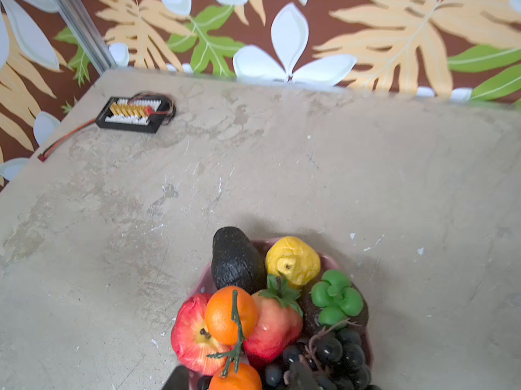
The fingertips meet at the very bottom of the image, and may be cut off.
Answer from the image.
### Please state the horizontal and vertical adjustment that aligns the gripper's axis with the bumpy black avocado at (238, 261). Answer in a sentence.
To center the bumpy black avocado at (238, 261) on the tool axis, the gripper moves 0.5 centimeters right and 7.3 centimeters down.

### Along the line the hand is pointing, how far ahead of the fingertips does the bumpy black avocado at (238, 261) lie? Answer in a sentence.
Only counting the approach direction, the bumpy black avocado at (238, 261) is forward of the fingertip plane by 17.3 centimeters.

